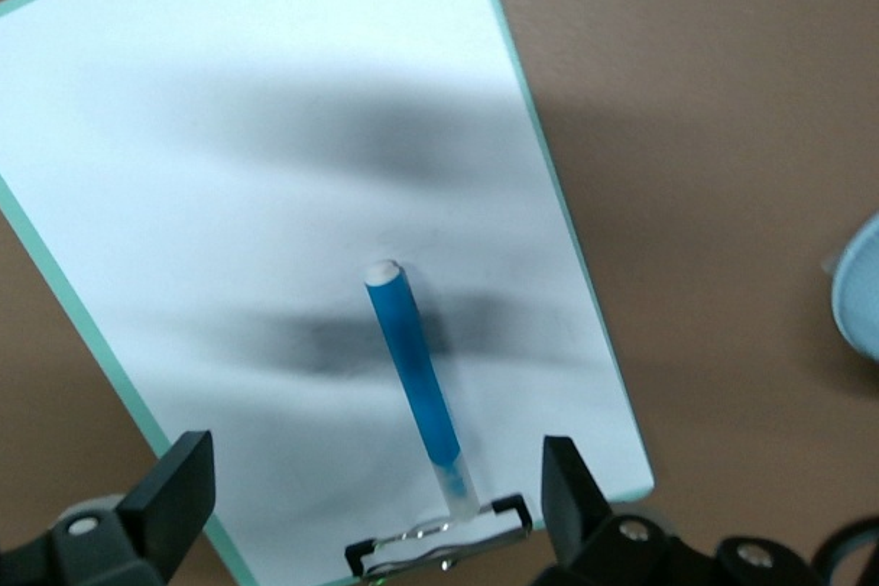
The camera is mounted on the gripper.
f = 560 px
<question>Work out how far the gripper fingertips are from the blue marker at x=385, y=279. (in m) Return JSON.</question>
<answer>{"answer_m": 0.082}</answer>
